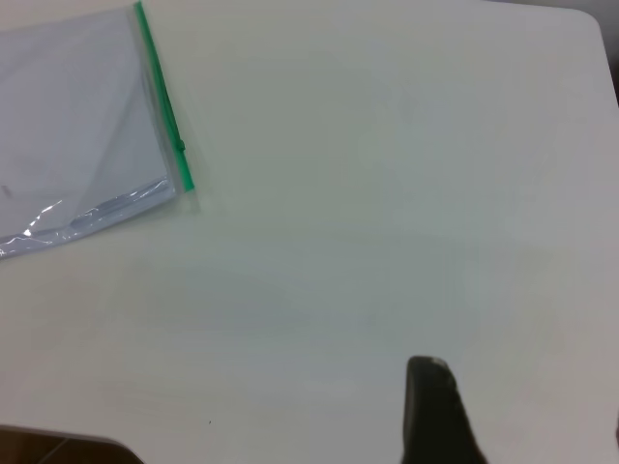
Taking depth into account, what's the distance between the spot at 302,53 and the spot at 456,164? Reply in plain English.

Straight-line distance, the spot at 302,53 to the spot at 456,164: 222 millimetres.

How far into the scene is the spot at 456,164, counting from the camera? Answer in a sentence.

The spot at 456,164 appears at a camera distance of 593 millimetres.

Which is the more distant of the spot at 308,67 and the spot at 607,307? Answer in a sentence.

For the spot at 308,67 versus the spot at 607,307, the deeper object is the spot at 308,67.

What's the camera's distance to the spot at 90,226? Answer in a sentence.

The estimated depth of the spot at 90,226 from the camera is 550 millimetres.

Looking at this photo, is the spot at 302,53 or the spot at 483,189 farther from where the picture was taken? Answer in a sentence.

Between the spot at 302,53 and the spot at 483,189, the one lying at greater depth is the spot at 302,53.

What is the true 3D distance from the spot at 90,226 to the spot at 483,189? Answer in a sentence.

distance from the spot at 90,226 to the spot at 483,189 is roughly 376 millimetres

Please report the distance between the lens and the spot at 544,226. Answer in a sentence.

The image puts the spot at 544,226 at a depth of 556 millimetres.

